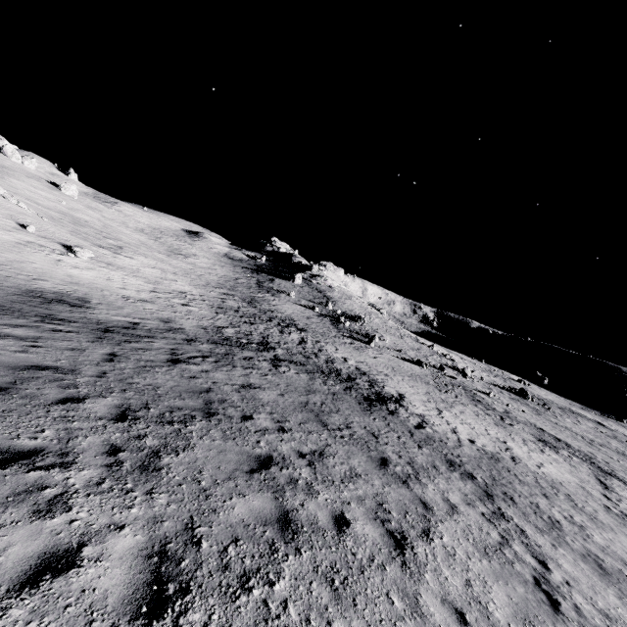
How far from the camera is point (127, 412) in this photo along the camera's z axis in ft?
22.3

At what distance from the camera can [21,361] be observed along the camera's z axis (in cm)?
744

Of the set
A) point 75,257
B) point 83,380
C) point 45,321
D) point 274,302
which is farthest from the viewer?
point 274,302

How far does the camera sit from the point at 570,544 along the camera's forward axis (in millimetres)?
8711

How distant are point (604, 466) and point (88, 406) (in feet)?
110

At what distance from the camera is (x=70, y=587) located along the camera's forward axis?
2945mm

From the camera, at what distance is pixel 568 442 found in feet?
94.5

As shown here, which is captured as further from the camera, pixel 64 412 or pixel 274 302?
pixel 274 302

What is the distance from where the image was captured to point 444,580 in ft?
16.6

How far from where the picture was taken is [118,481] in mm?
4590

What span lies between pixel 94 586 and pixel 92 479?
1740mm

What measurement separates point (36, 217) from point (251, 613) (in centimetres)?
3791

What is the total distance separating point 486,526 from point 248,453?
613 cm

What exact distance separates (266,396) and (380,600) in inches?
314

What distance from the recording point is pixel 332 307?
71125mm

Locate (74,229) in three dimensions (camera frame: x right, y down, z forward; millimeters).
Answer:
(-27322, -9594, 35906)

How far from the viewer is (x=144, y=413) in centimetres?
702

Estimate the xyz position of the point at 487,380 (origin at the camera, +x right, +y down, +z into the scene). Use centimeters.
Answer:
(3186, 1230, 5744)

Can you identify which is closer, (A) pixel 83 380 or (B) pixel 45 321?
(A) pixel 83 380

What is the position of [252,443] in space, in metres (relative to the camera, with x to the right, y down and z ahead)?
(-1.44, 3.06, 7.38)

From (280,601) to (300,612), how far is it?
249mm

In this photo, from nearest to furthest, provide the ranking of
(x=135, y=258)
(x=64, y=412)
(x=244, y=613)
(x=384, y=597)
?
(x=244, y=613) < (x=384, y=597) < (x=64, y=412) < (x=135, y=258)

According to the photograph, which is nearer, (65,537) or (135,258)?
(65,537)
